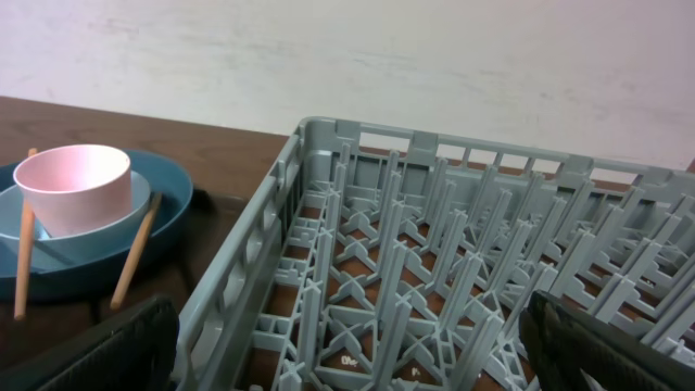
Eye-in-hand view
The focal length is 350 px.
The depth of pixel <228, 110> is 605 mm.
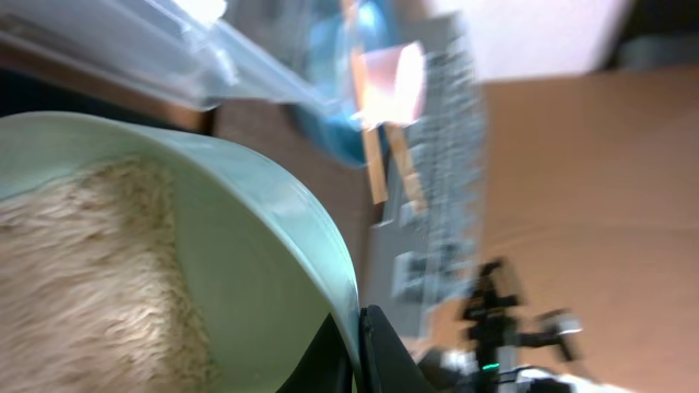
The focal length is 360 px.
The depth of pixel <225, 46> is 128 mm.
